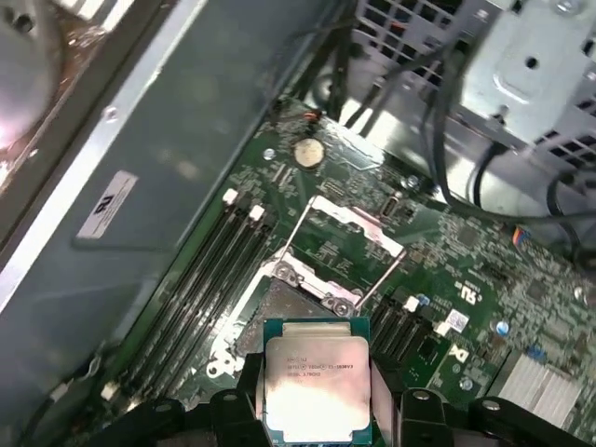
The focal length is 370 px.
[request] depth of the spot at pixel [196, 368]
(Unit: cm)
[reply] approximately 24.9 cm
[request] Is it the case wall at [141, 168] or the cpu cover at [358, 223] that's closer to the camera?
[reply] the case wall
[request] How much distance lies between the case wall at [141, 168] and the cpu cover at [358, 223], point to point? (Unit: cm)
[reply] approximately 14.9 cm
